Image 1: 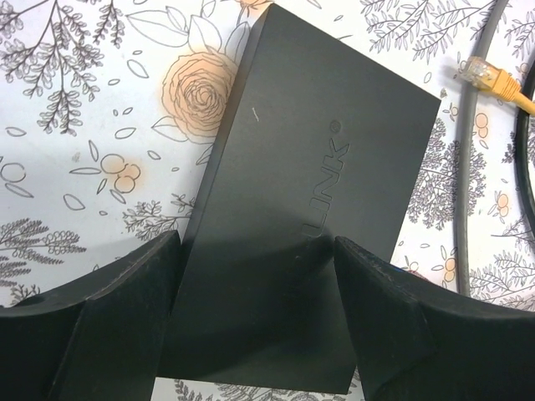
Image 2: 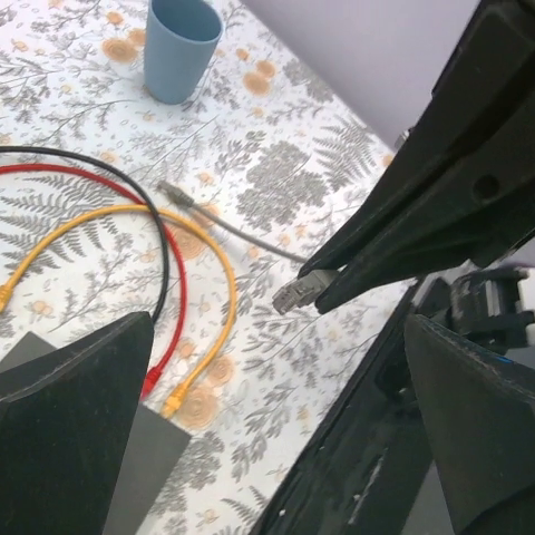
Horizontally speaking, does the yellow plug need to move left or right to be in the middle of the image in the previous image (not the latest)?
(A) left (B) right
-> (A) left
